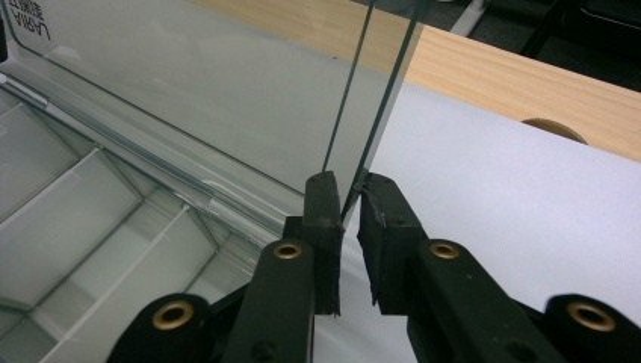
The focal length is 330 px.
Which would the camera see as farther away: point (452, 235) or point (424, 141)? Point (424, 141).
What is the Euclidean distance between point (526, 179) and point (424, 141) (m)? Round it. 0.05 m or so.
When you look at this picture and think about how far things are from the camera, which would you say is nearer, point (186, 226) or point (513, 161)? Going with point (186, 226).
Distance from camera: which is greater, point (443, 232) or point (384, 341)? point (443, 232)
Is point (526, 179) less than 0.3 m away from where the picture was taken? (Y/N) Y.
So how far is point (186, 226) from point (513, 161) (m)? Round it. 0.16 m
